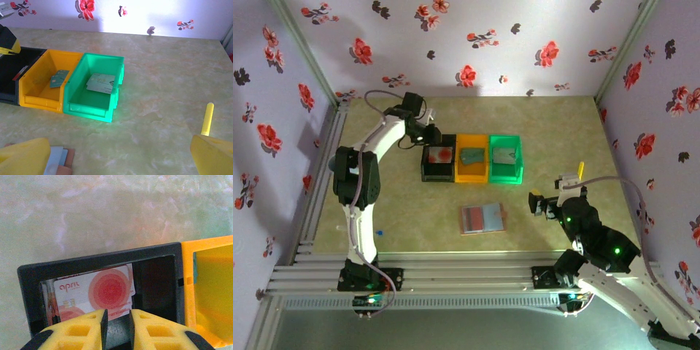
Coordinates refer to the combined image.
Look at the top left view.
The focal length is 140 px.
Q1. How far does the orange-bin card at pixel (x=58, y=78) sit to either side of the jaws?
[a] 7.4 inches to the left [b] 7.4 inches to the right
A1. a

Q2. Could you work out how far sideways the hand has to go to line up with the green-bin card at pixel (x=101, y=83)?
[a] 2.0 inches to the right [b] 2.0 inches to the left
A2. b

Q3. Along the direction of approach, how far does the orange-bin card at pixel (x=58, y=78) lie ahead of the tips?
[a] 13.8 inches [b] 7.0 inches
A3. a

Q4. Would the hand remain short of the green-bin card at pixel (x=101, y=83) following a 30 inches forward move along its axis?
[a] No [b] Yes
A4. a

